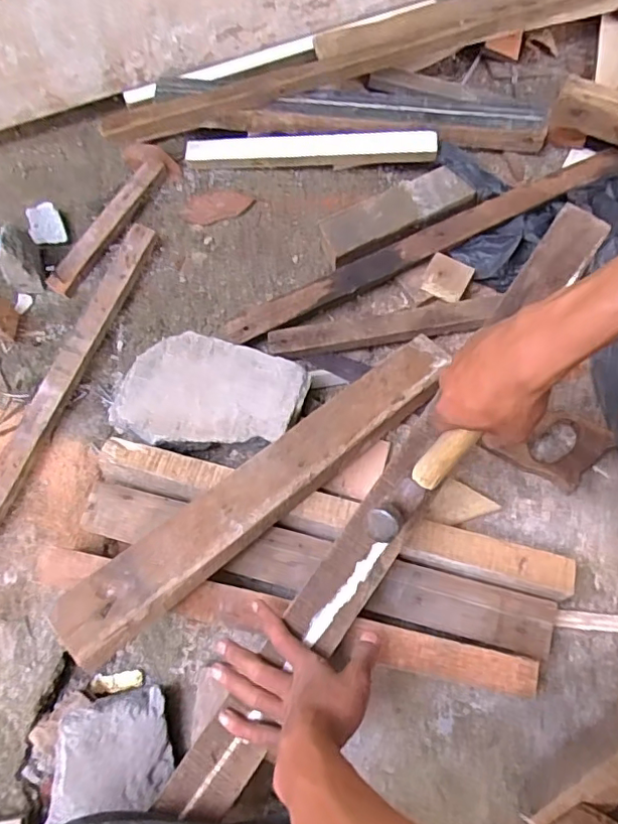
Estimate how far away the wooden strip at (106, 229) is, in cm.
78.6
